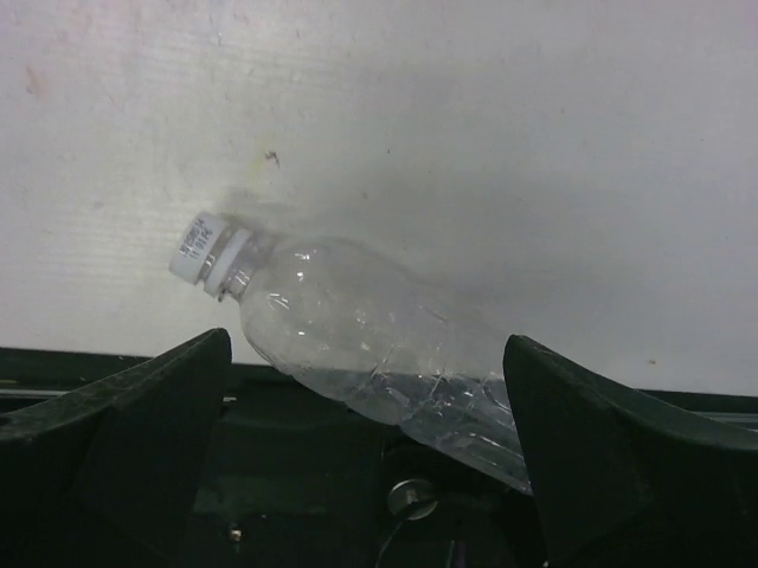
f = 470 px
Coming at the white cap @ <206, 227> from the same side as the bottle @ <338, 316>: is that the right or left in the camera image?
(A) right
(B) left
A
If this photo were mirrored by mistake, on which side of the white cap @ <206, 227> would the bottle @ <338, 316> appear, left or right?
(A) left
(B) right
A
